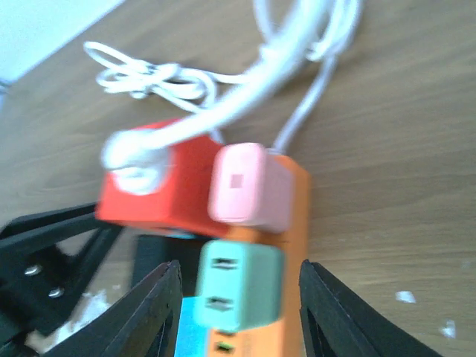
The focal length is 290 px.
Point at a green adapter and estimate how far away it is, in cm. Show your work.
Position in the image: (238, 287)
Endpoints: (234, 332), (243, 243)
Size in the image = √((243 − 234)² + (332 − 243)²) = 89 px
Actual size ≈ 3.9 cm
Depth = focal length × actual size ÷ size in the image = 290 × 3.9 ÷ 89 = 12.7 cm
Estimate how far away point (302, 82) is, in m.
0.23
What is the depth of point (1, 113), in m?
0.64
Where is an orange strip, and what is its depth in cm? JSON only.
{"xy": [291, 238], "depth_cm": 17.7}
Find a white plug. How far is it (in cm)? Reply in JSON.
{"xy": [132, 161], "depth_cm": 13.1}
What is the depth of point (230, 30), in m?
0.30
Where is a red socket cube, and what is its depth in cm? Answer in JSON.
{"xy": [167, 190], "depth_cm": 15.1}
